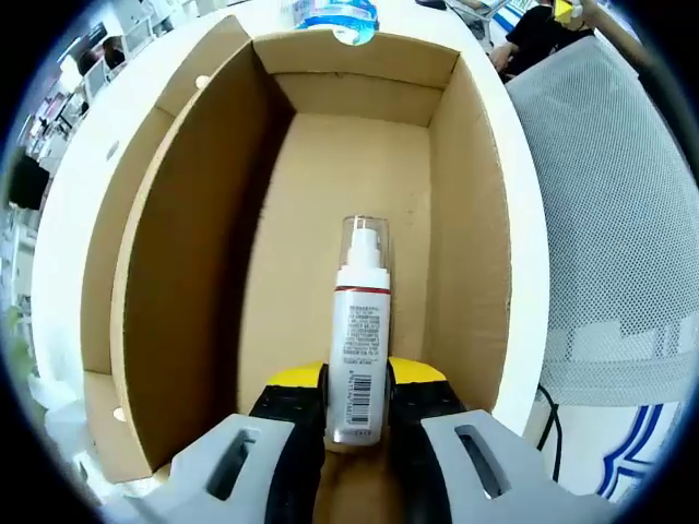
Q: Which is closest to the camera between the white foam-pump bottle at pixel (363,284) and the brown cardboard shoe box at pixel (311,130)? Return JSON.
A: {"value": "white foam-pump bottle"}
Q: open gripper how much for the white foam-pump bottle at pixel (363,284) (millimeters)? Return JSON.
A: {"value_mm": 26}
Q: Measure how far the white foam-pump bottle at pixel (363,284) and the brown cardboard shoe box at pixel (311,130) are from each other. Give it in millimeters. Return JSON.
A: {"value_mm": 149}
